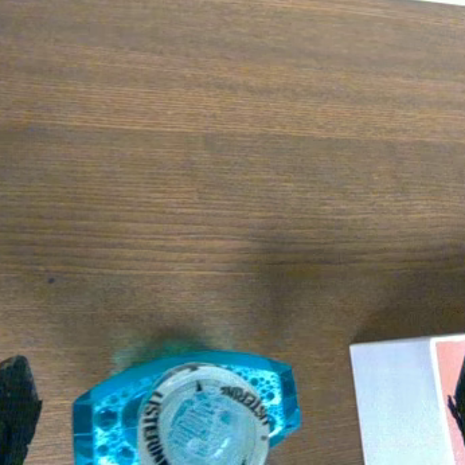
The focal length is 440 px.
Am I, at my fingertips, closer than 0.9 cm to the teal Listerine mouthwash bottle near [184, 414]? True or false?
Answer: False.
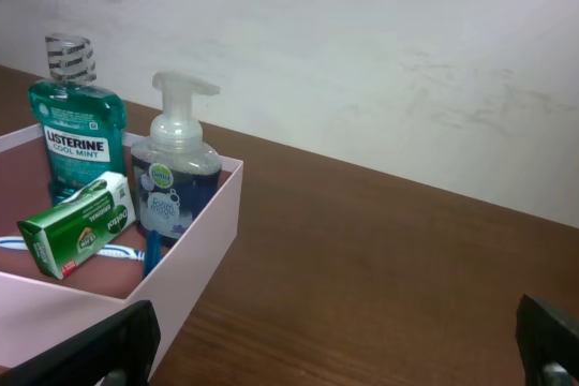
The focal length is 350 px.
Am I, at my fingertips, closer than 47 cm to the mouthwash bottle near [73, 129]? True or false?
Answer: True.
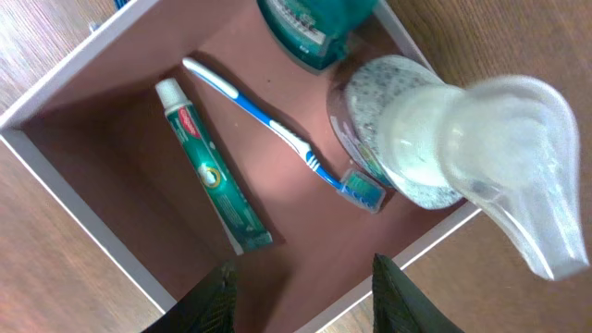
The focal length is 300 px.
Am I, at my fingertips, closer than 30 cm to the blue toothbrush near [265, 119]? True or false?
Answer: True.
